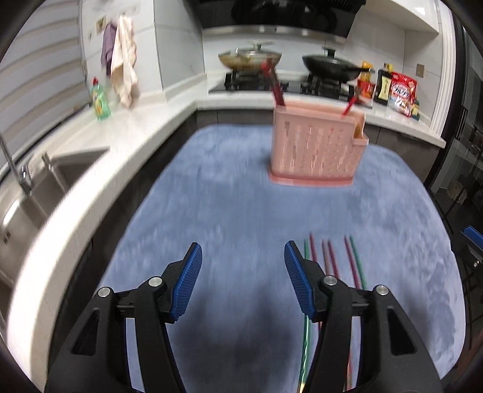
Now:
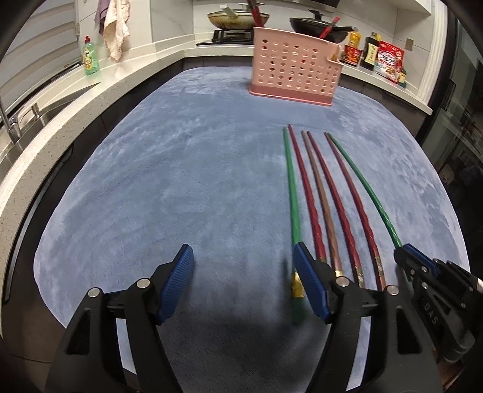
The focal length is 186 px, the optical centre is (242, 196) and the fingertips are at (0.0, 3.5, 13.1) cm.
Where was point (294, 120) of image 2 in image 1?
[315, 222]
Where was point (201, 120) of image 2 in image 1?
[222, 232]
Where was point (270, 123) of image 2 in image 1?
[291, 233]
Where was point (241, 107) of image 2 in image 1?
[261, 207]
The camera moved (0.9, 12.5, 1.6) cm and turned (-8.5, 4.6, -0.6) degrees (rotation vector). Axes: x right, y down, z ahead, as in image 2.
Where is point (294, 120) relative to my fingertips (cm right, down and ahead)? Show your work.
In image 1: (315, 222)
Lens distortion: too large to triangulate
Estimated depth ≈ 27.8 cm
Right of the camera ≈ 8.6 cm
Down from the camera ≈ -12.4 cm
From the fingertips = (right, down, depth) - fingertips = (8.6, -12.4, 27.8) - (0.0, 3.5, 13.1) = (8.6, -15.9, 14.7) cm
Between the fingers? no
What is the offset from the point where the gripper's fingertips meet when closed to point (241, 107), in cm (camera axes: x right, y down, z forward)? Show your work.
In image 1: (261, 207)
Lens distortion: too large to triangulate
Estimated depth ≈ 29.3 cm
Right of the camera ≈ -0.2 cm
Down from the camera ≈ -15.1 cm
From the fingertips = (right, down, depth) - fingertips = (-0.2, -15.1, 29.3) - (0.0, 3.5, 13.1) = (-0.2, -18.6, 16.2) cm
Between the fingers? no
